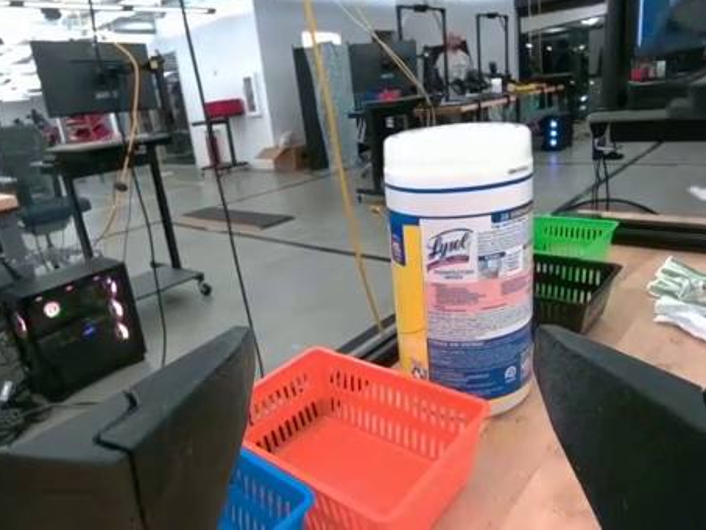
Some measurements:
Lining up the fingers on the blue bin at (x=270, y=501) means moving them five centimetres left and sixteen centimetres down.
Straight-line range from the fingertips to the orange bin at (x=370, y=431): twenty-nine centimetres.
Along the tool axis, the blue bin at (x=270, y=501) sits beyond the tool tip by eleven centimetres.
